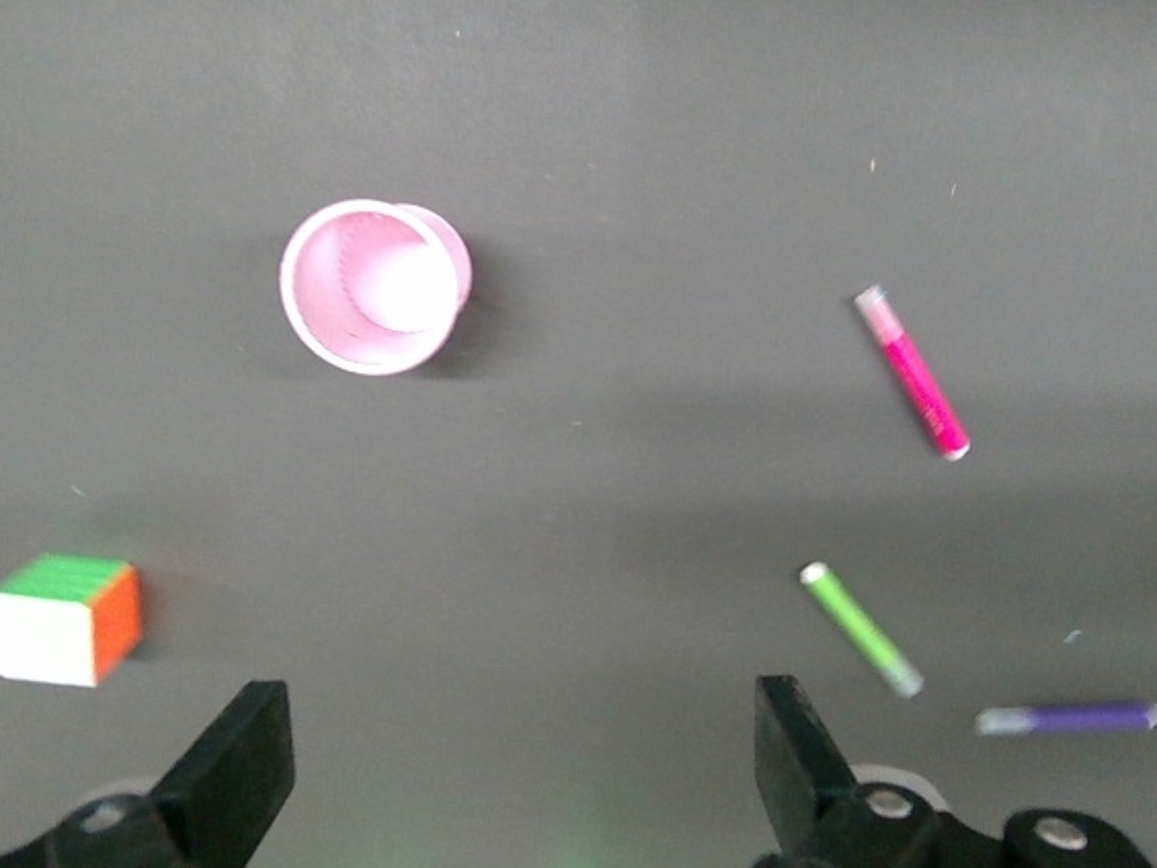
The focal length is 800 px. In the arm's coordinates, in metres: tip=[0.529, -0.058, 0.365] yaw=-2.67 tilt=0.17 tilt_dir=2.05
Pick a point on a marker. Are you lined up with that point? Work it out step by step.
Marker: pixel (932, 405)
Going straight down, the gripper lands at: (559, 378)
Offset right in the image ~ 0.246 m
Offset up in the image ~ -0.021 m
Image right, in the arm's axes = (cos(yaw), sin(yaw)) = (cos(-2.67), sin(-2.67)) = (-0.891, -0.454)
Image up, in the arm's axes = (-sin(yaw), cos(yaw)) = (0.454, -0.891)
Move = offset right * image right + offset up * image up = 0.246 * (-0.891, -0.454) + (-0.021) * (0.454, -0.891) = (-0.229, -0.093) m
Goal = tip + move = (0.529, -0.058) + (-0.229, -0.093) = (0.300, -0.151) m
Length of the move = sqrt((-0.229)**2 + (-0.093)**2) = 0.247 m
Lined up (within 0.02 m)? 0.247 >= 0.02, so no
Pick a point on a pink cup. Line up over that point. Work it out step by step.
Pink cup: pixel (376, 271)
Going straight down, the gripper lands at: (559, 378)
Offset right in the image ~ -0.113 m
Offset up in the image ~ 0.072 m
Image right, in the arm's axes = (cos(yaw), sin(yaw)) = (cos(-2.67), sin(-2.67)) = (-0.891, -0.454)
Image up, in the arm's axes = (-sin(yaw), cos(yaw)) = (0.454, -0.891)
Move = offset right * image right + offset up * image up = -0.113 * (-0.891, -0.454) + 0.072 * (0.454, -0.891) = (0.133, -0.013) m
Goal = tip + move = (0.529, -0.058) + (0.133, -0.013) = (0.662, -0.071) m
Length of the move = sqrt(0.133**2 + (-0.013)**2) = 0.134 m
Lined up to begin with (within 0.02 m)? 0.134 >= 0.02, so no
